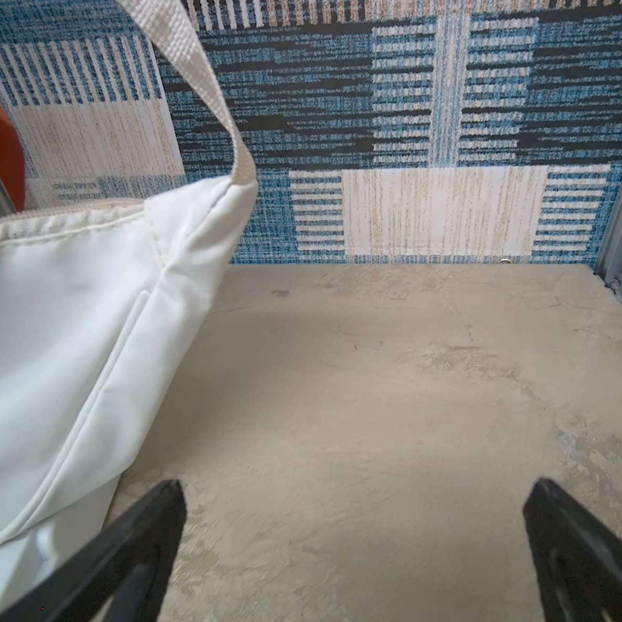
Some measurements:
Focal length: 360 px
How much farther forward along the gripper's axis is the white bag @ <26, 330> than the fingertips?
6.2 centimeters
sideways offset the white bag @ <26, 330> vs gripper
left 13.7 centimeters
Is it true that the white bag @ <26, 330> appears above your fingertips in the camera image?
yes
